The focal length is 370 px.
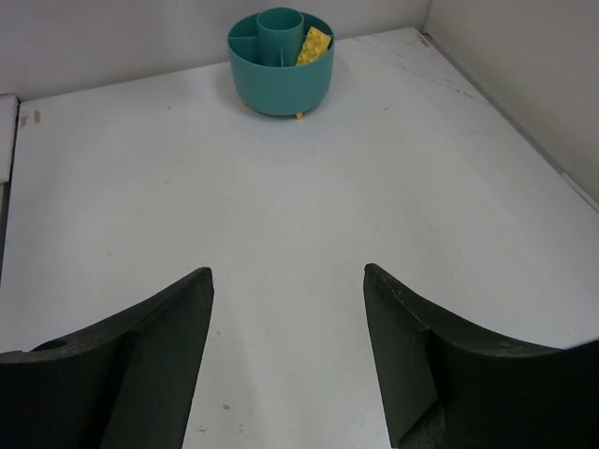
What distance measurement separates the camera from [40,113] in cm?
55.9

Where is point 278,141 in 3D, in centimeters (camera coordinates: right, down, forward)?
(-3.3, -12.1, 52.6)

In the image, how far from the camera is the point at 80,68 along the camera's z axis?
0.573 metres

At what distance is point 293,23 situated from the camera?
1.680 ft

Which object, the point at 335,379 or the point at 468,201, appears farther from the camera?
the point at 468,201

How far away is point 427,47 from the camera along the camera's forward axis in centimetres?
66.5

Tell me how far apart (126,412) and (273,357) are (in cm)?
29.9

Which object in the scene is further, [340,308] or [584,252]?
[584,252]

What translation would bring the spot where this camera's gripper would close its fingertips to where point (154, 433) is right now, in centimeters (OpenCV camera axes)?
(-3.0, 3.1, -6.0)

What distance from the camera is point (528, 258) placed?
0.422m

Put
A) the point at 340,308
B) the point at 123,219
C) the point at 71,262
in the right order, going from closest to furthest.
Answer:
the point at 340,308
the point at 71,262
the point at 123,219

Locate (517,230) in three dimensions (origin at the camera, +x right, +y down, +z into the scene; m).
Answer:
(0.261, 0.004, 0.444)

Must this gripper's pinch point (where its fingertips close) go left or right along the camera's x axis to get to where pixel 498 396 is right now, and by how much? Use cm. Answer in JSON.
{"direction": "right", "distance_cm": 3.3}

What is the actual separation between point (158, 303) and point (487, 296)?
1.258 ft

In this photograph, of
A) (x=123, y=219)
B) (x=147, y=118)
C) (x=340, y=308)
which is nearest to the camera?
(x=340, y=308)

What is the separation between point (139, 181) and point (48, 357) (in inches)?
18.28

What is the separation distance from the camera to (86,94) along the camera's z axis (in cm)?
58.5

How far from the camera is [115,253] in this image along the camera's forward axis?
42.5 centimetres

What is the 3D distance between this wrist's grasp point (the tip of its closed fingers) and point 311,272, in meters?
0.265

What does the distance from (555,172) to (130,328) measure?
0.572 metres

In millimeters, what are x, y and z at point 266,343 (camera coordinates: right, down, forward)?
(-35, 116, 367)

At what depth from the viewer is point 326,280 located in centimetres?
40.7

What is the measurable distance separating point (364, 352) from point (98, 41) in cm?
58.0

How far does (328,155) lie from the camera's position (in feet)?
1.676

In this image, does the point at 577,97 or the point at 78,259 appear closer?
the point at 78,259

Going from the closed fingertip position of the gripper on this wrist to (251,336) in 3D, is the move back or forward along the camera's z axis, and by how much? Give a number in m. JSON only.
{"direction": "forward", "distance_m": 0.222}

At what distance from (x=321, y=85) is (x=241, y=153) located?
14.9 centimetres
